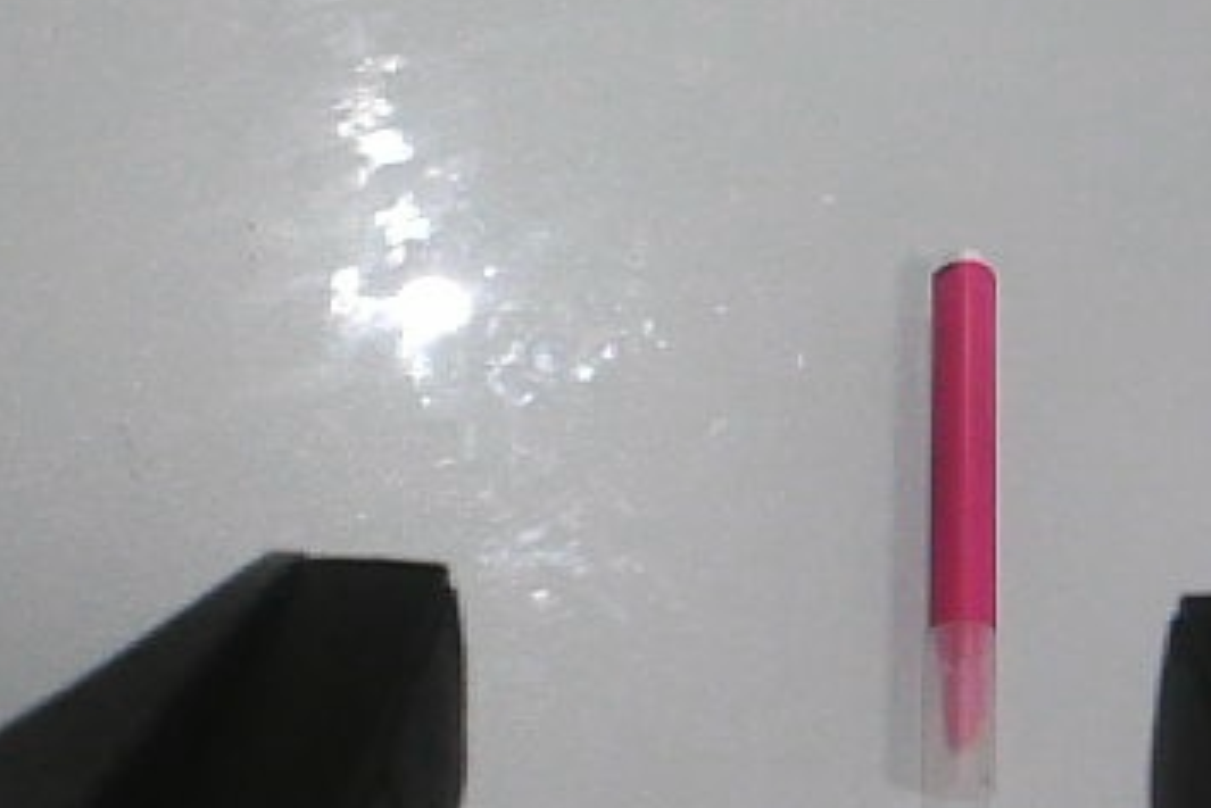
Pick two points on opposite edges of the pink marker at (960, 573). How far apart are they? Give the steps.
True size ~ 12.6 cm
Edges: (960, 260), (960, 796)
Size in the image = 796 - 260 = 536 px
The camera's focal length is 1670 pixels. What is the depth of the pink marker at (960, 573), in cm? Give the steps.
Depth = focal length * true size / size in the image = 1670 * 12.6 / 536 = 39.3 cm
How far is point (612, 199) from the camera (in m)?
0.416
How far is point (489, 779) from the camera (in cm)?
34.2
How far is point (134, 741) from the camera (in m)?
0.087
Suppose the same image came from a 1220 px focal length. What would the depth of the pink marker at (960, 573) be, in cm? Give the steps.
Depth = focal length * true size / size in the image = 1220 * 12.6 / 536 = 28.7 cm
